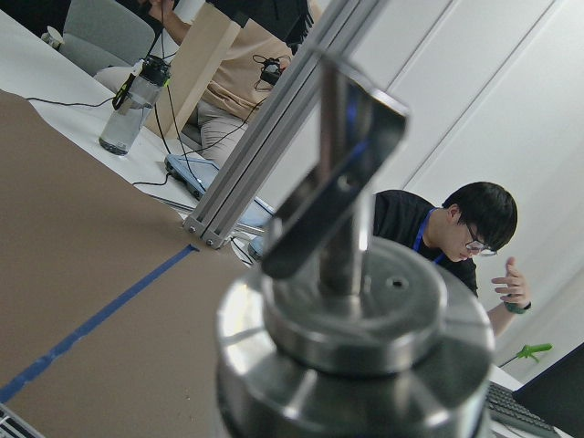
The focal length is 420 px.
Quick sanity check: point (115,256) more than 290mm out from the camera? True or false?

true

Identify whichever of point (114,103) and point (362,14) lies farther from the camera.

point (114,103)

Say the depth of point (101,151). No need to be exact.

945mm

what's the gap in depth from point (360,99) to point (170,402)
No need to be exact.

239mm

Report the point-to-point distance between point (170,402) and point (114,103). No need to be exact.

764mm

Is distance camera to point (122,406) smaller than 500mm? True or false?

true

